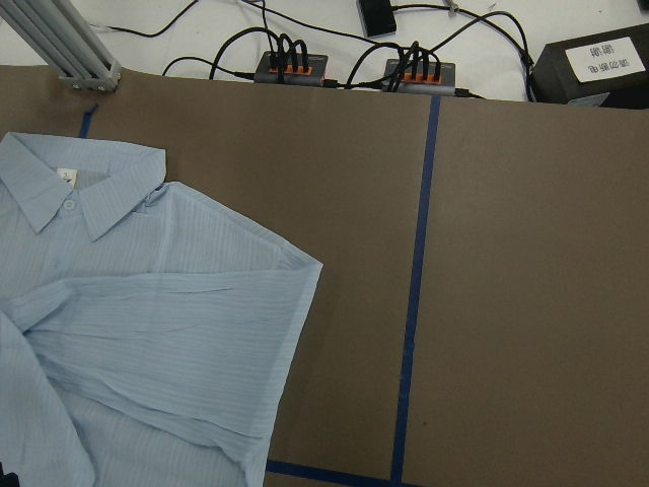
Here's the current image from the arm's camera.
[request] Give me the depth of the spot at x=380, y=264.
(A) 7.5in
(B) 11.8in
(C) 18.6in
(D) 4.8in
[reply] C
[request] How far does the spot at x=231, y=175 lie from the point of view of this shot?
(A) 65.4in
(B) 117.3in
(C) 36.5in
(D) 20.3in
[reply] D
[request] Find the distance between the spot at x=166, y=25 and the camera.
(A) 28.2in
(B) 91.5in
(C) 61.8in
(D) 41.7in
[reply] A
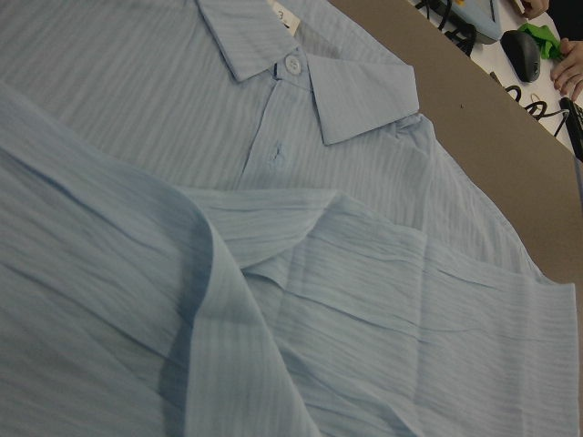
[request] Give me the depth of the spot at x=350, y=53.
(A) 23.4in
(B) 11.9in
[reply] B
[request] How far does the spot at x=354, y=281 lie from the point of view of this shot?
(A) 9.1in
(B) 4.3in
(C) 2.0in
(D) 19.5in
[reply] A
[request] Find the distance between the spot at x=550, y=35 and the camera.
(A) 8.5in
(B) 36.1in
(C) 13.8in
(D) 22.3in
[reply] B
